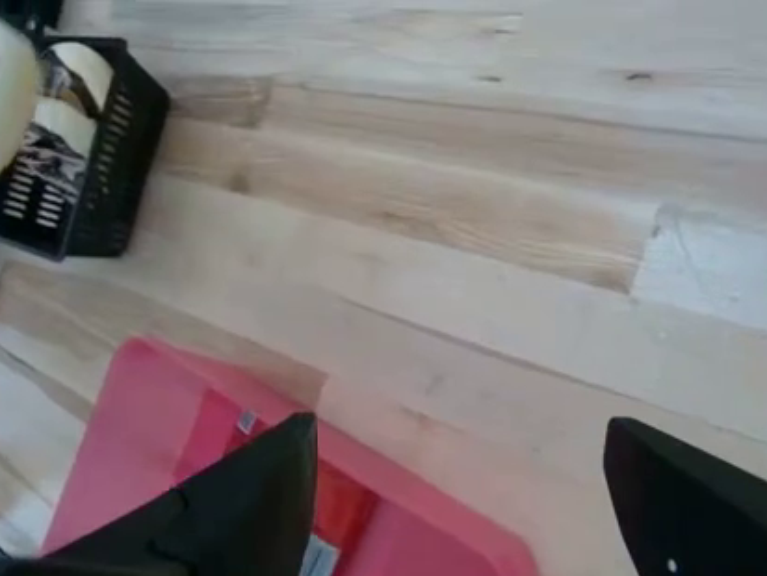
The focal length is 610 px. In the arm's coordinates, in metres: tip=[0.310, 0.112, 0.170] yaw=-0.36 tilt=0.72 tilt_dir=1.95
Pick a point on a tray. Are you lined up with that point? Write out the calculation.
Tray: at (145, 463)
Where the gripper would land, going straight down: (641, 433)
Offset right in the picture ≈ -0.292 m
Offset up in the picture ≈ -0.021 m
Picture right, in the arm's axes = (cos(yaw), sin(yaw)) = (cos(-0.36), sin(-0.36)) = (0.936, -0.352)
Picture up, in the arm's axes = (-sin(yaw), cos(yaw)) = (0.352, 0.936)
Move = offset right × picture right + offset up × picture up = -0.292 × (0.936, -0.352) + (-0.021) × (0.352, 0.936) = (-0.281, 0.083) m
Target = tip + move = (0.310, 0.112) + (-0.281, 0.083) = (0.029, 0.195) m
Distance to move = √((-0.281)² + 0.083²) = 0.293 m
Lined up (within 0.02 m)? 0.293 ≥ 0.02, so no
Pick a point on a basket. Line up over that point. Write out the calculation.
Basket: at (75, 158)
Where the gripper would land, going straight down: (641, 433)
Offset right in the picture ≈ -0.372 m
Offset up in the picture ≈ 0.194 m
Picture right, in the arm's axes = (cos(yaw), sin(yaw)) = (cos(-0.36), sin(-0.36)) = (0.936, -0.352)
Picture up, in the arm's axes = (-sin(yaw), cos(yaw)) = (0.352, 0.936)
Move = offset right × picture right + offset up × picture up = -0.372 × (0.936, -0.352) + 0.194 × (0.352, 0.936) = (-0.280, 0.313) m
Target = tip + move = (0.310, 0.112) + (-0.280, 0.313) = (0.030, 0.425) m
Distance to move = √((-0.280)² + 0.313²) = 0.420 m
Already lined up (within 0.02 m)? 0.420 ≥ 0.02, so no
